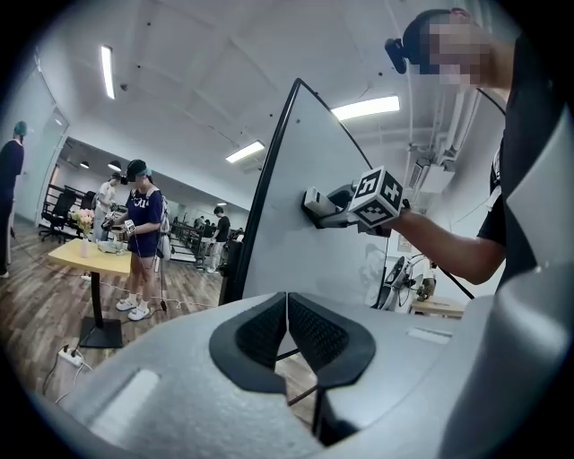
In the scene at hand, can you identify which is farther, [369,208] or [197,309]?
[197,309]

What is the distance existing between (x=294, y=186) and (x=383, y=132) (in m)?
2.81

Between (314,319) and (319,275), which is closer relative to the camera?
(314,319)

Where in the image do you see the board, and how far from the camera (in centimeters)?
(314, 234), 38.3 centimeters

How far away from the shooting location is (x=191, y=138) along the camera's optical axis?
2771 millimetres

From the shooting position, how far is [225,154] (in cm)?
354.5

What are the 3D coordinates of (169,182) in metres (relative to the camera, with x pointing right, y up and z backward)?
(-3.314, 1.294, -2.995)

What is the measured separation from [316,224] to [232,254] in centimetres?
22.6

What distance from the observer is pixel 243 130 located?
2.87 m

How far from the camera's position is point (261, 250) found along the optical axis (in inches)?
10.72

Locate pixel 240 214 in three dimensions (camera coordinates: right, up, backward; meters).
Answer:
(-1.634, 0.474, -4.546)

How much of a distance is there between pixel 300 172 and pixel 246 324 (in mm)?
352

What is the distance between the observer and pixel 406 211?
215mm

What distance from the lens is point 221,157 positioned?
3618 mm

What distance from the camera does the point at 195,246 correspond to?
3.89 m

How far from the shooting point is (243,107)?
7.443 feet

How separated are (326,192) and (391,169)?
3.56 metres
